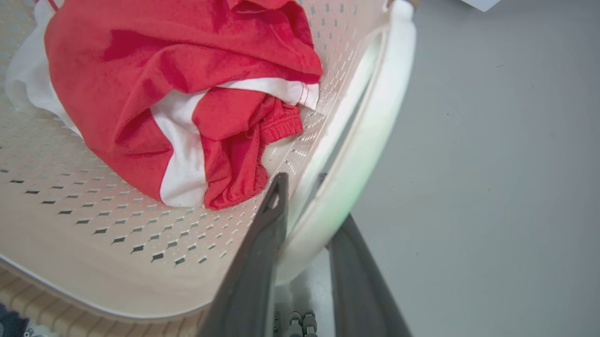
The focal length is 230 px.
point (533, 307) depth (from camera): 16 inches
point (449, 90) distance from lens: 16 inches
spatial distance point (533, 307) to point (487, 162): 11 inches
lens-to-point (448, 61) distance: 16 inches
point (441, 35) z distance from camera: 17 inches
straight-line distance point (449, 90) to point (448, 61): 2 inches
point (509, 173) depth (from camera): 16 inches
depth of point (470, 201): 16 inches
